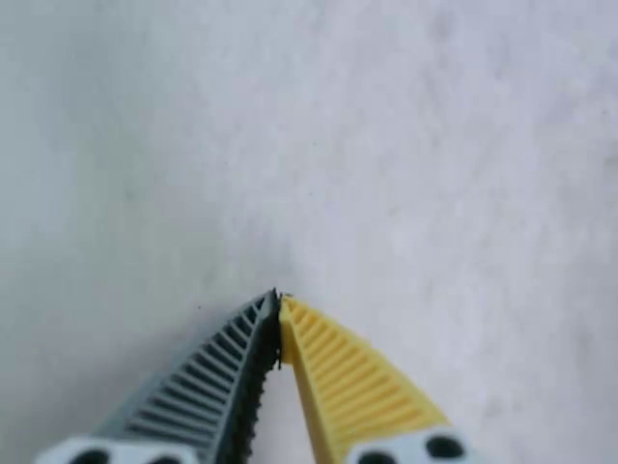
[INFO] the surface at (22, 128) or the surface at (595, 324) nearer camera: The surface at (595, 324).
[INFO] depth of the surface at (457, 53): 0.150 meters.
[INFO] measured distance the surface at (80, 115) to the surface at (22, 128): 0.022 meters.
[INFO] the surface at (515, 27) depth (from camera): 0.151 meters.
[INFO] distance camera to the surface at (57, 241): 0.150 meters.
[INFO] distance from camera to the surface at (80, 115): 0.157 meters.
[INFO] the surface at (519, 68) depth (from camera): 0.149 meters.
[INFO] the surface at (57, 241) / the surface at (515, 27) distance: 0.174 meters.
